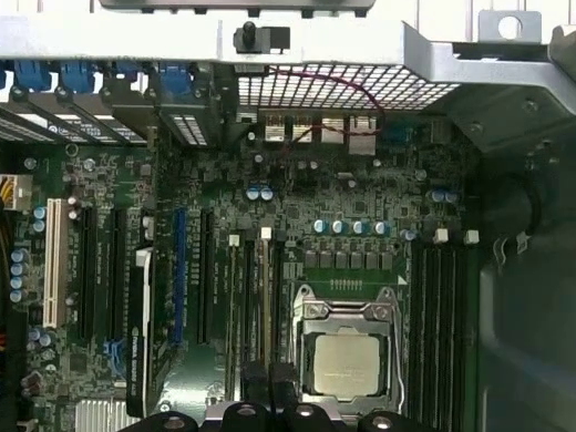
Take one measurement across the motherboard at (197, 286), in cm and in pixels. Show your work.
Actual size ≈ 31.9 cm
Edge pixels: (12, 303), (475, 263)
Apparent size = √((475 - 12)² + (303 - 263)²) = 465 px
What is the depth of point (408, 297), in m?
0.299
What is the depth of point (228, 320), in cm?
29.8
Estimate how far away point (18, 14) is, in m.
0.153
